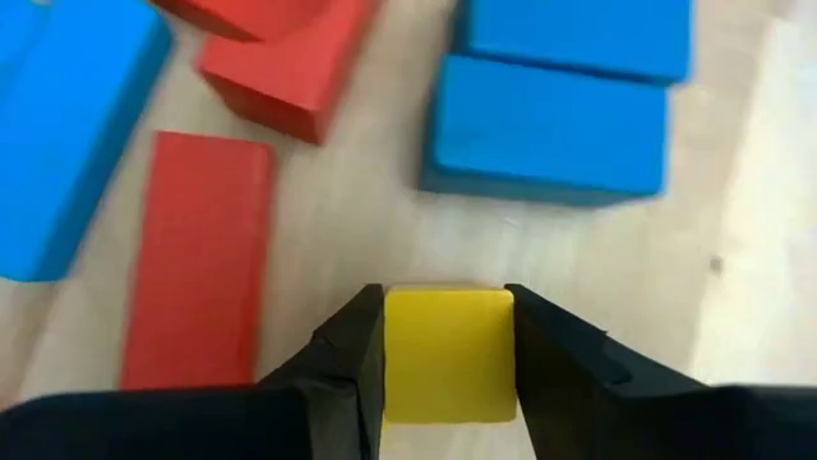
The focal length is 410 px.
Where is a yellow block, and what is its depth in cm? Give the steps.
Position in the image: (449, 325)
Edges: (450, 289), (450, 422)
Size in pixels = 422 - 289 = 133 px
Real size ≈ 2.9 cm
Distance from the camera = focal length · real size / size in pixels = 410 · 2.9 / 133 = 8.9 cm
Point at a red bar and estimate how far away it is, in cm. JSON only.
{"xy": [202, 254], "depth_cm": 10.3}
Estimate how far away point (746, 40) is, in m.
0.14
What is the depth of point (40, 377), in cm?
10.7
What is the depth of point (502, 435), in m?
0.12
